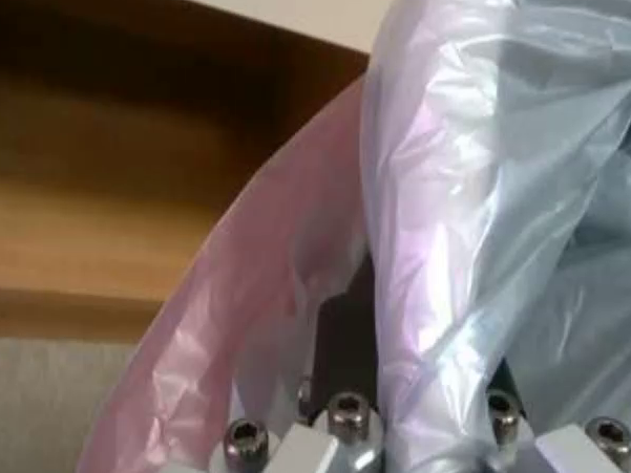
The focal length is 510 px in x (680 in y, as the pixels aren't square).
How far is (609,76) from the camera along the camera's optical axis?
122mm

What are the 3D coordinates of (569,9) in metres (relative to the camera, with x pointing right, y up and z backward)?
(0.059, 0.039, -0.117)

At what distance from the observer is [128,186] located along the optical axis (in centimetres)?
49.6

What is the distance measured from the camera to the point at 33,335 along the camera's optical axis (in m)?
0.45

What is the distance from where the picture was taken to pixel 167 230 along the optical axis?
483mm

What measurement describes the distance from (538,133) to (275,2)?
0.22 m

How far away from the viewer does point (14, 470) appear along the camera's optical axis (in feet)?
1.30

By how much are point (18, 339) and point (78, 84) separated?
205 millimetres

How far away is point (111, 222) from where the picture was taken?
0.47 m

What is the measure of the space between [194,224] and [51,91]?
0.18m

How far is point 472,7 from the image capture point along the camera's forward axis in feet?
0.36

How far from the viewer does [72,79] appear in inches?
21.47

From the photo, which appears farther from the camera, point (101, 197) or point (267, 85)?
point (267, 85)

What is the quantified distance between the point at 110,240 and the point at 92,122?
0.12 meters

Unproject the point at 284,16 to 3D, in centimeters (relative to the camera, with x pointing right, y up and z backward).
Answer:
(-1.8, 9.7, -31.0)

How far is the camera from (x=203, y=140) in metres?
0.56

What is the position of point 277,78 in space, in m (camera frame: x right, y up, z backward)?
(-0.043, 0.138, -0.613)

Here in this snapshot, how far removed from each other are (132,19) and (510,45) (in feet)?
1.89
